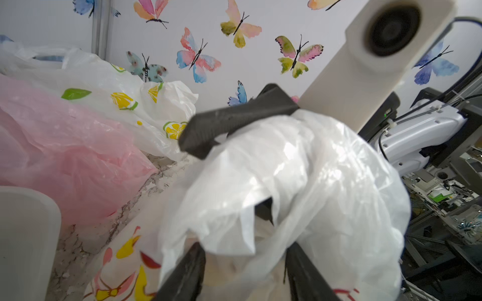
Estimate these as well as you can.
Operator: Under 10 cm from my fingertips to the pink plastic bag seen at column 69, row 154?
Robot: No.
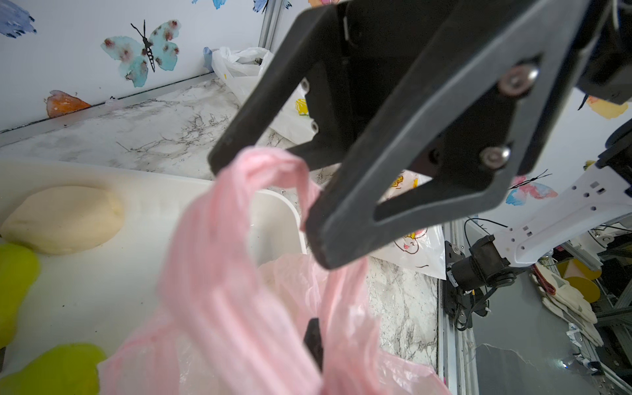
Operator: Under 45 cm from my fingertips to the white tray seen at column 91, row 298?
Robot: Yes.
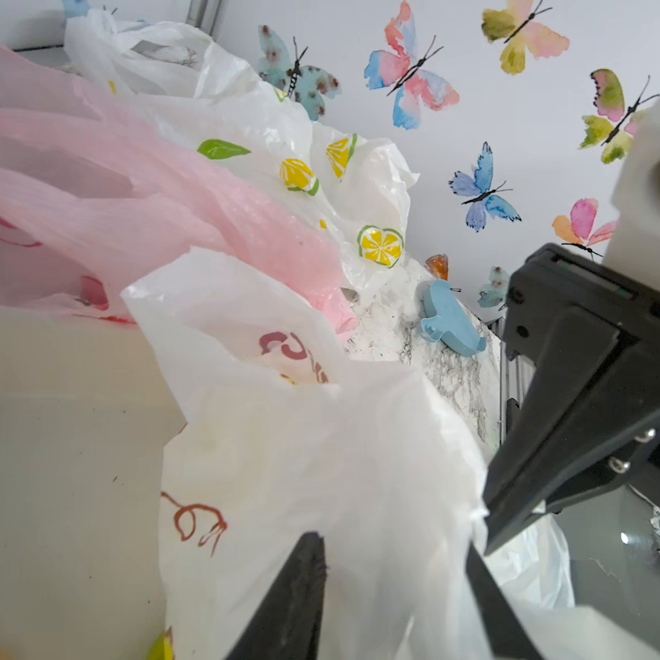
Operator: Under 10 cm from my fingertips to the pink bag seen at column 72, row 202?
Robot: No.
